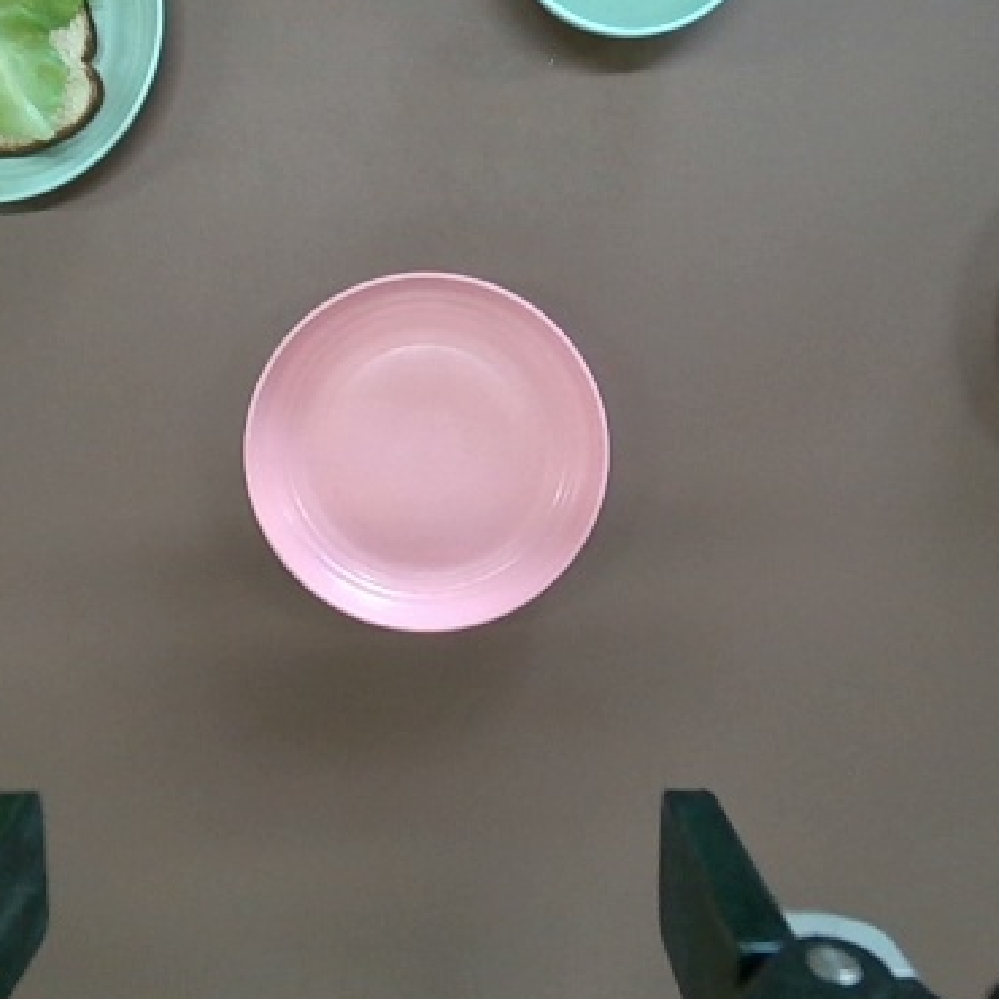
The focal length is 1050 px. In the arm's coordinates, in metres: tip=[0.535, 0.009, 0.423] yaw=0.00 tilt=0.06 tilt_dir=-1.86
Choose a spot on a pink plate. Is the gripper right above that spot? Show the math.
Pink plate: pixel (427, 441)
Going straight down, the gripper lands at: (417, 416)
Gap right in the picture ≈ 0.005 m
Gap up in the picture ≈ -0.014 m
Picture right, in the arm's axes = (cos(yaw), sin(yaw)) = (cos(0.00), sin(0.00)) = (1.000, 0.000)
Picture up, in the arm's axes = (-sin(yaw), cos(yaw)) = (0.000, 1.000)
Move = gap right × picture right + gap up × picture up = 0.005 × (1.000, 0.000) + (-0.014) × (0.000, 1.000) = (0.005, -0.014) m
Target = tip + move = (0.535, 0.009) + (0.005, -0.014) = (0.540, -0.005) m
Distance to move = √(0.005² + (-0.014)²) = 0.015 m
Lined up (within 0.02 m)? 0.015 < 0.02, so yes
